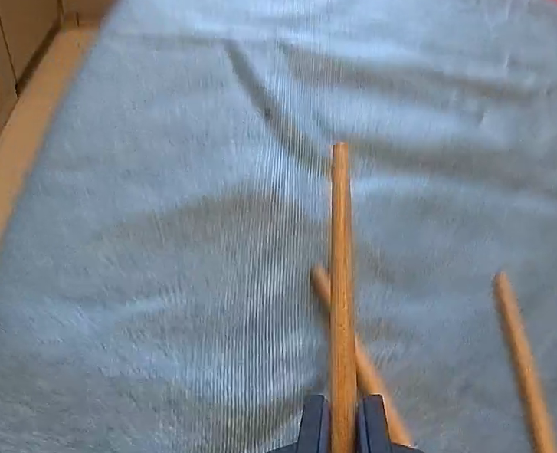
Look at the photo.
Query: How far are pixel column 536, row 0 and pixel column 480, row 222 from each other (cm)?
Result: about 35.1 cm
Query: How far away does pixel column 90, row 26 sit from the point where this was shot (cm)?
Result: about 147.1 cm
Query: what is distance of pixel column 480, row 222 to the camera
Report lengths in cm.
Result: about 21.7 cm
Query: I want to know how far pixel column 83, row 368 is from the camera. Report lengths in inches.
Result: about 6.1 in
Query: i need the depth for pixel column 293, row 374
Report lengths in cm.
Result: about 16.4 cm
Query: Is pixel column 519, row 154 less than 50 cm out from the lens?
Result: yes
